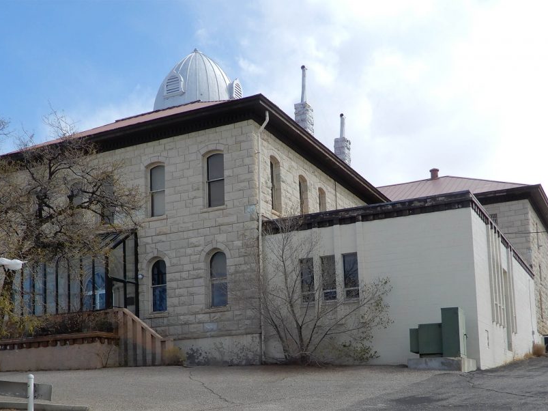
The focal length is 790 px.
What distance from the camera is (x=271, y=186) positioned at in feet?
84.8

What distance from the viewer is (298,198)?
27411mm

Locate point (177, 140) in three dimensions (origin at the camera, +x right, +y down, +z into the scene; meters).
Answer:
(-3.18, -2.16, 26.09)

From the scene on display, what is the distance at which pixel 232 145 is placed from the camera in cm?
2498

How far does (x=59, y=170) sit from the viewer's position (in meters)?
20.1

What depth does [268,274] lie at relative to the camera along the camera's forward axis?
2366cm

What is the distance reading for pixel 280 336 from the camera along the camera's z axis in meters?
22.3

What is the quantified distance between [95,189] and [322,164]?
38.6ft

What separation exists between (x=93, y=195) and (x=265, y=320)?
662 cm

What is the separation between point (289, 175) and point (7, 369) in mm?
10923

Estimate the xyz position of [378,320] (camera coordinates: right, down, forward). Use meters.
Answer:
(2.96, 3.26, 22.23)

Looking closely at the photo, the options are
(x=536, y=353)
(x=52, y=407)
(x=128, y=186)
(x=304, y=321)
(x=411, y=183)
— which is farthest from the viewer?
(x=411, y=183)

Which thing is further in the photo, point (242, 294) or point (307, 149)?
point (307, 149)

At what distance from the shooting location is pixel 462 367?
19.1 metres

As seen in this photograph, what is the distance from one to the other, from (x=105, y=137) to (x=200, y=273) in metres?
6.02

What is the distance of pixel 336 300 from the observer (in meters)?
22.8

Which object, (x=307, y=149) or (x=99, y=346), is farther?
(x=307, y=149)

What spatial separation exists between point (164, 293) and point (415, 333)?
8.87 meters

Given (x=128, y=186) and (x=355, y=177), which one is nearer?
(x=128, y=186)

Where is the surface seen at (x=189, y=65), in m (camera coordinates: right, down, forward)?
(-4.47, -7.37, 41.62)

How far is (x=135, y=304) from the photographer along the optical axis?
83.5 ft

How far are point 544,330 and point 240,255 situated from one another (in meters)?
21.0

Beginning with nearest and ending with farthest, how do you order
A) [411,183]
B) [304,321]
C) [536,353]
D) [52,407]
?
[52,407]
[304,321]
[536,353]
[411,183]
